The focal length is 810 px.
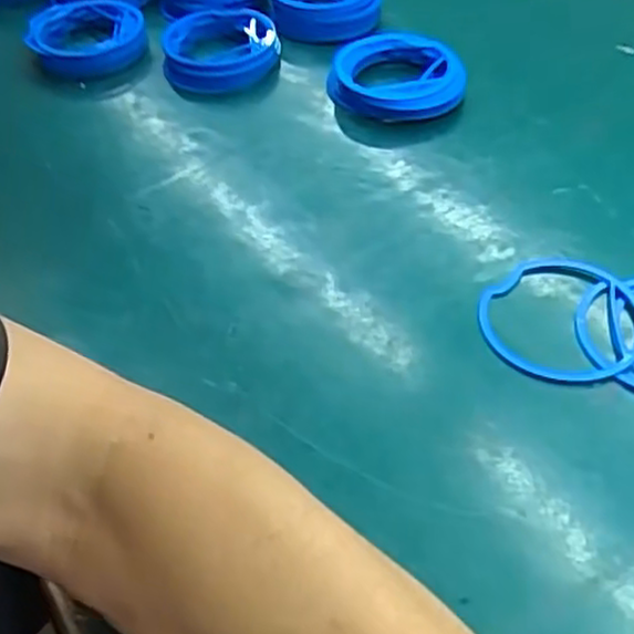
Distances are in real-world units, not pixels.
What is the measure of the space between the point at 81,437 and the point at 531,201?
1.213 ft

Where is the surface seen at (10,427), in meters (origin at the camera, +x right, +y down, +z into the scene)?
(-0.106, 0.038, 0.278)

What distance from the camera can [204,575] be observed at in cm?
27.7

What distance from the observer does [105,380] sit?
31.0 cm

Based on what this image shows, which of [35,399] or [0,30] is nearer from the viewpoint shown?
[35,399]

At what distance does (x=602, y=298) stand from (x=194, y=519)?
0.310 meters

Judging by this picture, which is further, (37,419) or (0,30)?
(0,30)

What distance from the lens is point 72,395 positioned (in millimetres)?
296

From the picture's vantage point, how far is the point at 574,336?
0.471m

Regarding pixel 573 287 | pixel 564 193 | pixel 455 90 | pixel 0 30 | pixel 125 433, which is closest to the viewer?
pixel 125 433

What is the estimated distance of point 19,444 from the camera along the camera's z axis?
0.279 m

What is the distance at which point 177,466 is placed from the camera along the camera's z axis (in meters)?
0.291

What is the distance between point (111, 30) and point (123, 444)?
1.729 feet

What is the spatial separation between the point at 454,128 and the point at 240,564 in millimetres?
432

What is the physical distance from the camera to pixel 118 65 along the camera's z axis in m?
0.670

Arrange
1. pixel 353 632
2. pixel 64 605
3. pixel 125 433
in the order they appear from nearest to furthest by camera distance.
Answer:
pixel 353 632 → pixel 125 433 → pixel 64 605

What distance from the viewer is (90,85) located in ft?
2.218

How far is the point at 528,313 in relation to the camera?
19.06 inches

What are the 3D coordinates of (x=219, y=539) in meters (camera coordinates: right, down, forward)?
(-0.033, 0.076, 0.279)

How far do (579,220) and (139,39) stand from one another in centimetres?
41.1

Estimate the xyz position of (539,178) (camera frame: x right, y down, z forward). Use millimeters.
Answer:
(153, -95, 561)

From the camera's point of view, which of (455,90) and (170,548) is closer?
(170,548)

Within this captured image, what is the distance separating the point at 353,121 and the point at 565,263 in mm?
213
